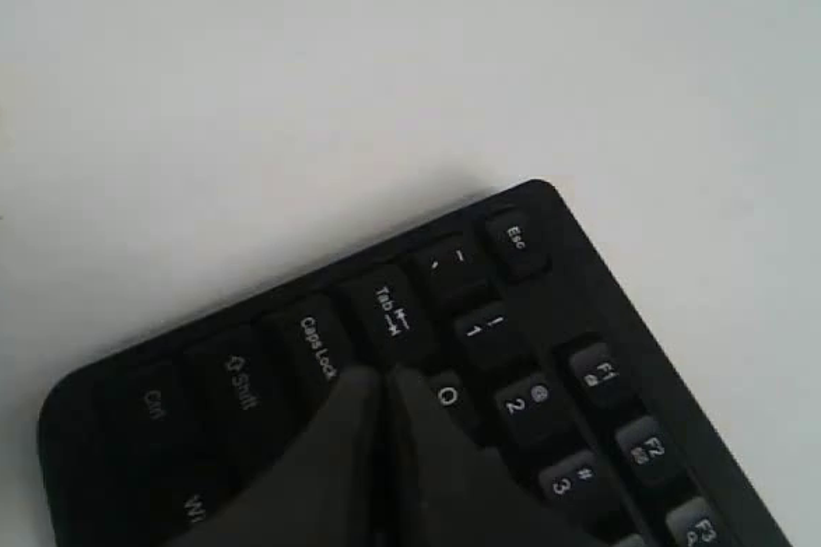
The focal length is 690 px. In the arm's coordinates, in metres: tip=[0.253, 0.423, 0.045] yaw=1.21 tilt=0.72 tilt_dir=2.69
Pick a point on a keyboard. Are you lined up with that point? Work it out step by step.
Keyboard: pixel (495, 300)
Going straight down, the gripper lands at: (357, 470)
Error right in the image ≈ 0.031 m
Error up in the image ≈ 0.040 m
Image right, in the arm's axes = (cos(yaw), sin(yaw)) = (cos(1.21), sin(1.21)) = (0.353, 0.936)
Image up, in the arm's axes = (-sin(yaw), cos(yaw)) = (-0.936, 0.353)
Move = error right * image right + error up * image up = 0.031 * (0.353, 0.936) + 0.040 * (-0.936, 0.353) = (-0.026, 0.043) m
Goal = tip + move = (0.253, 0.423) + (-0.026, 0.043) = (0.227, 0.466) m
Distance to move = sqrt((-0.026)^2 + 0.043^2) = 0.050 m
Lined up (within 0.02 m)? 0.050 >= 0.02, so no
